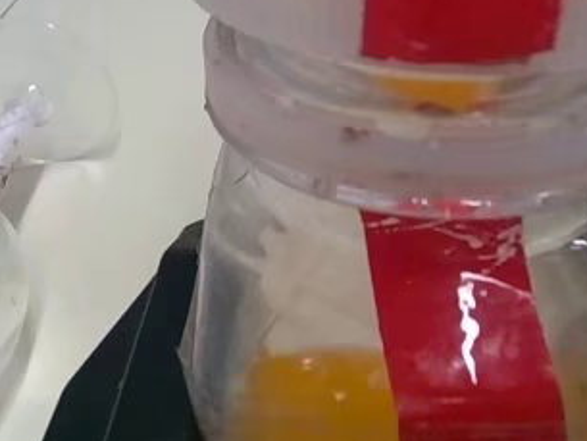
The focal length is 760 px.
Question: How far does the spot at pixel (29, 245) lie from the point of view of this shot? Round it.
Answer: 29 cm

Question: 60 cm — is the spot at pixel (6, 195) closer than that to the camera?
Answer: Yes

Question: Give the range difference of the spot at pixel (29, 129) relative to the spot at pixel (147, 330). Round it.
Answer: 29 cm

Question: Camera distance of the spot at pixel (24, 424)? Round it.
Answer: 22 cm

